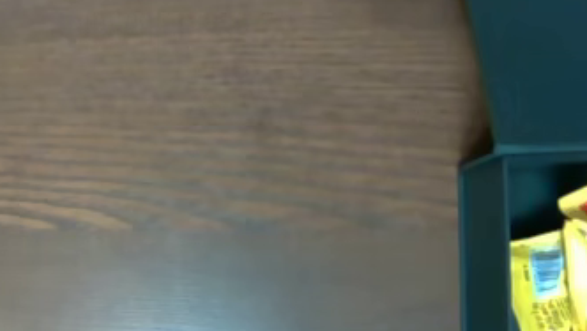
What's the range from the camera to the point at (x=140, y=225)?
The depth is 41.0 centimeters.
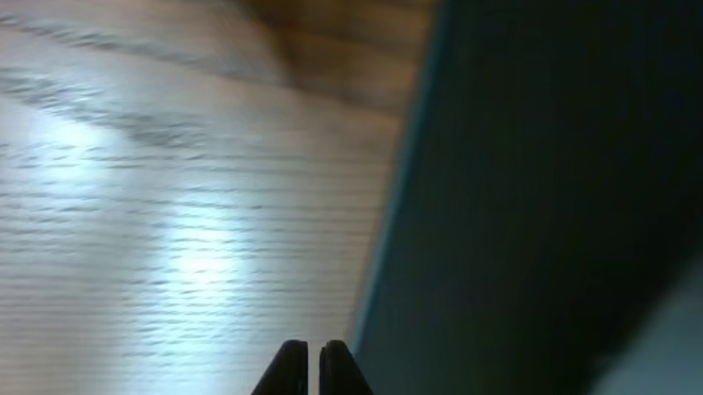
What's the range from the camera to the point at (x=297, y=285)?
The depth is 15.5 centimeters.
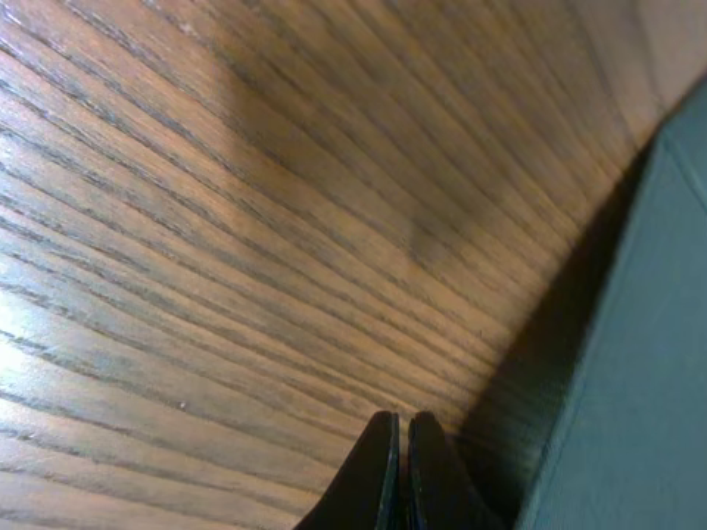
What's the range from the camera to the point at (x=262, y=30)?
The depth is 8.8 centimeters.
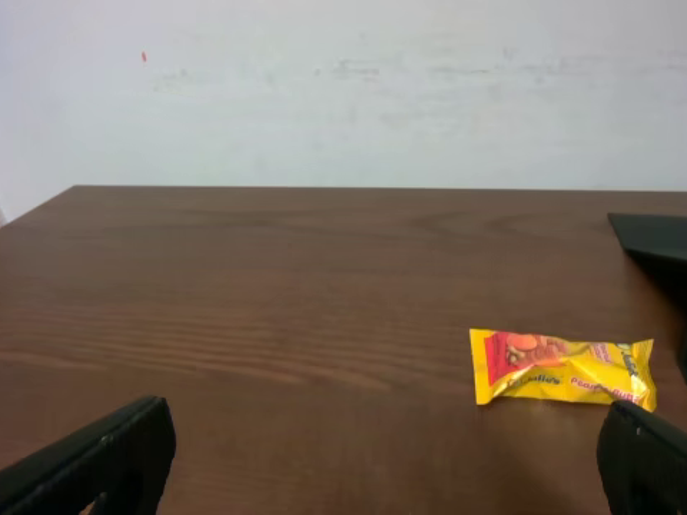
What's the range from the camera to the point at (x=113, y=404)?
The depth is 33.9 centimeters.
